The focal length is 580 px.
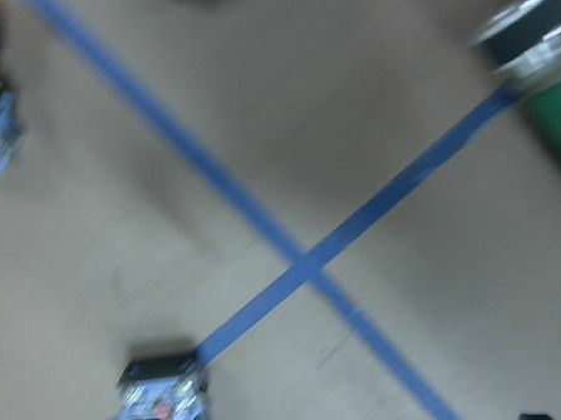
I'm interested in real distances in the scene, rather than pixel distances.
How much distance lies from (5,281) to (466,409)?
229mm

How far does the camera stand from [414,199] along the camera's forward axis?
268mm

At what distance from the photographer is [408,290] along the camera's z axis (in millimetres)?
276

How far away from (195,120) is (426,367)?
0.161m

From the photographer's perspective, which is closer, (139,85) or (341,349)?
(139,85)

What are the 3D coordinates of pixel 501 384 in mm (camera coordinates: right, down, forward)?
(109, 86, 285)

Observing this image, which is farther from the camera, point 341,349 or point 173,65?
point 341,349

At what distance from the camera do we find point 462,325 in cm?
27.9

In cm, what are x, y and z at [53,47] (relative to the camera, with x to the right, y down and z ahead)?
(-9.7, -7.0, 25.3)

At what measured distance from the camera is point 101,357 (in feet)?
0.902

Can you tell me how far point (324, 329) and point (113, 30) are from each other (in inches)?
6.48

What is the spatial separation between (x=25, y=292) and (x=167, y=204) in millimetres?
77

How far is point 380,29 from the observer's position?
256mm

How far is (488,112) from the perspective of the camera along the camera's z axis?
0.263 metres

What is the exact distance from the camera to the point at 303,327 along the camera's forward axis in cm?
27.7

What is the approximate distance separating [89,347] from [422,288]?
16.0 centimetres

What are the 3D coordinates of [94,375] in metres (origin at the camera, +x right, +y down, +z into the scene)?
(-0.088, 0.079, 0.276)

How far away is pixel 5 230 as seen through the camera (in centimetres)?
26.4

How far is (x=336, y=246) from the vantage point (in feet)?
0.888

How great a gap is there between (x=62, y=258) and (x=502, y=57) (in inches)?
7.95

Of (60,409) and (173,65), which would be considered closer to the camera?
(173,65)
